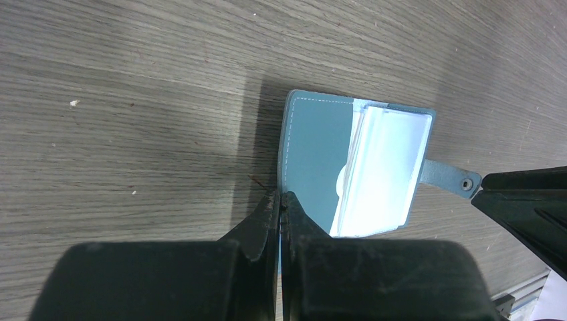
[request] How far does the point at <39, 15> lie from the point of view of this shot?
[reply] 4.0 in
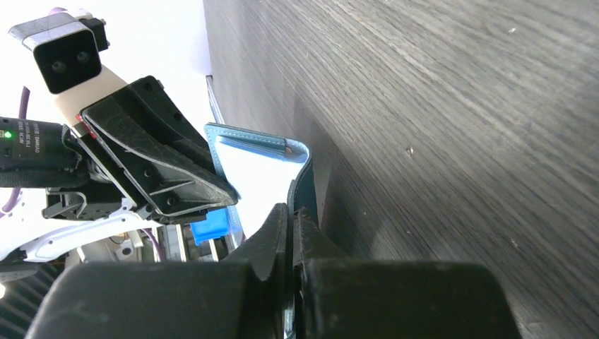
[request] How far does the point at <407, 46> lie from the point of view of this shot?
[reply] 4.0 in
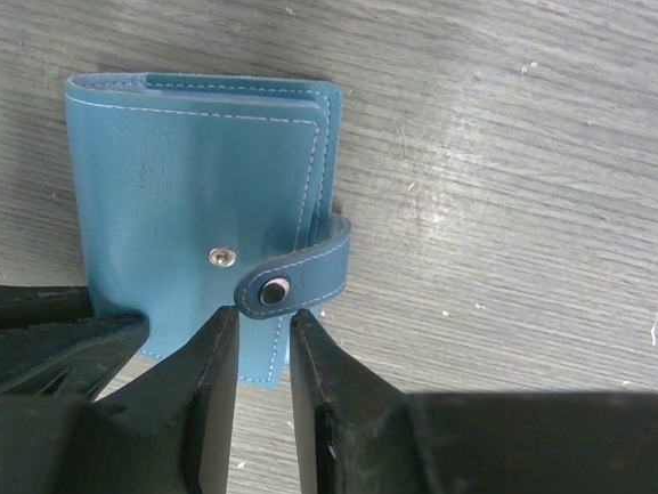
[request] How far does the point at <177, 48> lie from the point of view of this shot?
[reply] 5.7 in
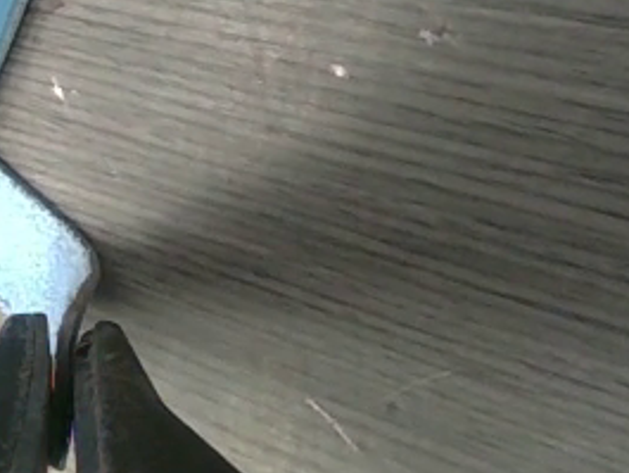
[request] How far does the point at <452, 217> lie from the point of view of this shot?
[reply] 5.0 in
